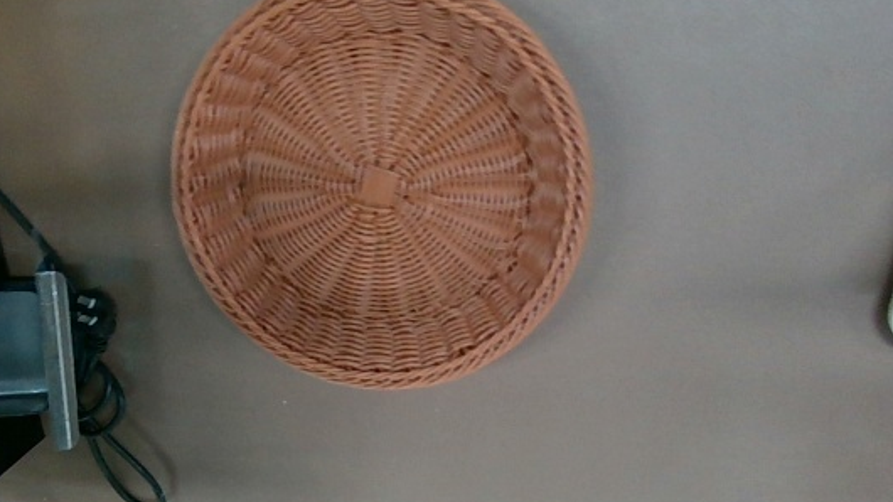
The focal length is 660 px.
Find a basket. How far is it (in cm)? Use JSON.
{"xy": [383, 159], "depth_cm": 47.9}
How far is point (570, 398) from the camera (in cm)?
54.1
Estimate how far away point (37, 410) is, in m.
0.536
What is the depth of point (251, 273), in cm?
51.1
